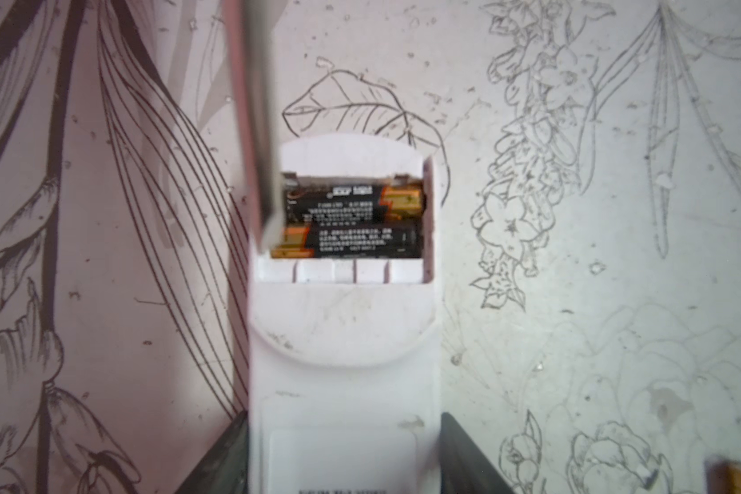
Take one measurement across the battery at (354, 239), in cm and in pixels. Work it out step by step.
Real size ≈ 4.0 cm
Edge pixels: (283, 239), (420, 239)
Size in the image = 420 − 283 = 137 px
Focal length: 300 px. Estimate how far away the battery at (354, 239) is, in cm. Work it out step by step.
Depth = focal length × real size ÷ size in the image = 300 × 4.0 ÷ 137 = 8.8 cm
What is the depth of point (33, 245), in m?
0.106
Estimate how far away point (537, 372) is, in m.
0.098
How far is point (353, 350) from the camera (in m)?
0.082
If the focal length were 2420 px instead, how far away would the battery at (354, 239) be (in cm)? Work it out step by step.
Depth = focal length × real size ÷ size in the image = 2420 × 4.0 ÷ 137 = 70.7 cm
